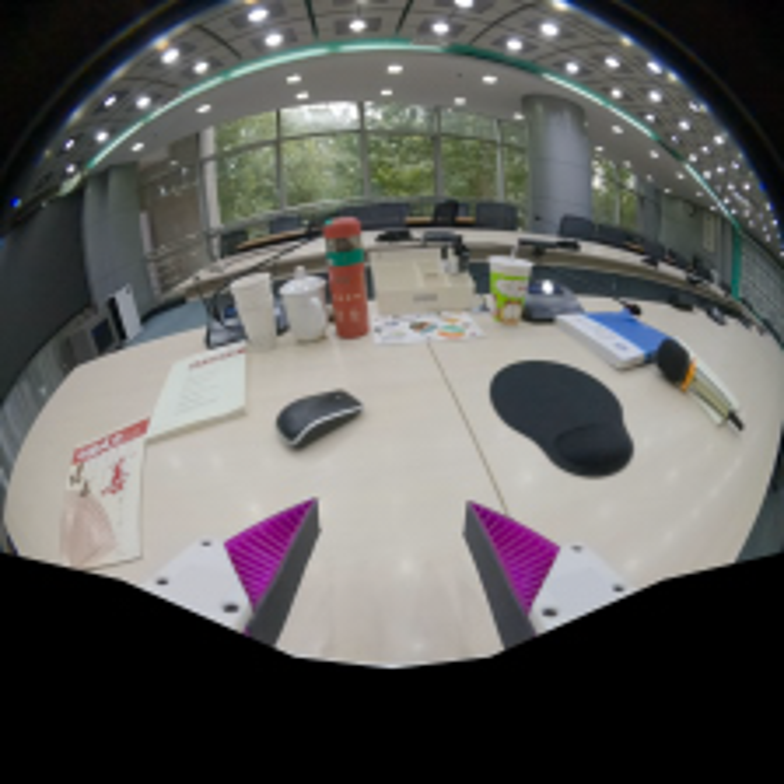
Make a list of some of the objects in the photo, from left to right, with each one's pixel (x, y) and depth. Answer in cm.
- red and white booklet: [208, 386]; 44.5 cm
- white cup: [253, 299]; 49.3 cm
- white teapot: [306, 306]; 51.8 cm
- black computer mouse: [320, 414]; 35.2 cm
- red bottle: [351, 316]; 54.9 cm
- beige storage box: [411, 281]; 67.2 cm
- colorful sticker sheet: [456, 327]; 59.5 cm
- green paper cup: [509, 278]; 51.9 cm
- black mouse pad: [565, 411]; 36.0 cm

